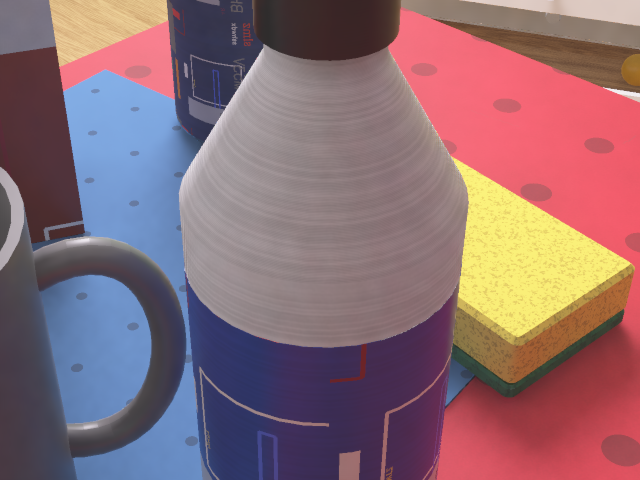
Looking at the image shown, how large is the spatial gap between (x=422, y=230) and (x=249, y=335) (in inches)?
1.74

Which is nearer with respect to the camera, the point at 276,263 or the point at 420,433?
the point at 276,263

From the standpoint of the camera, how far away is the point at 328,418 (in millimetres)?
246

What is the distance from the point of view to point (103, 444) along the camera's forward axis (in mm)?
314

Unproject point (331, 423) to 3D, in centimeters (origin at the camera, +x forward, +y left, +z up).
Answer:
(24.7, -0.3, -4.2)

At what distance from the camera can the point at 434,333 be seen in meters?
0.25

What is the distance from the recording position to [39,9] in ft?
1.23

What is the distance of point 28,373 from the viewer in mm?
265

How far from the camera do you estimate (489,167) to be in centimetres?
48.2

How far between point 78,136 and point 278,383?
0.28 metres

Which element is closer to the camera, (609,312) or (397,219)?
(397,219)

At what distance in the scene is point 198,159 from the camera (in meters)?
0.24

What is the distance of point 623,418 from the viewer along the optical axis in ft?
1.19

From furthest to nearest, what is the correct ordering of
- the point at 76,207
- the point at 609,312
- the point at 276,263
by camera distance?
the point at 76,207 > the point at 609,312 > the point at 276,263

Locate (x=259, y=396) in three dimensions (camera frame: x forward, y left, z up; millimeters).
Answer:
(246, 14, -36)

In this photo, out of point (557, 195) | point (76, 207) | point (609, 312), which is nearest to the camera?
point (609, 312)

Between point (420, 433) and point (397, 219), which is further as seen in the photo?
point (420, 433)

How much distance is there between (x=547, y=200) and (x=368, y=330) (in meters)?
0.25

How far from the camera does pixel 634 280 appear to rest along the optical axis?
0.42m

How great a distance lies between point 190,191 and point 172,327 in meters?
0.07

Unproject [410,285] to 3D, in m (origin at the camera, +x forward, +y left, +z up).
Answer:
(0.229, -0.019, -0.010)

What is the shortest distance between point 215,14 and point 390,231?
9.56 inches
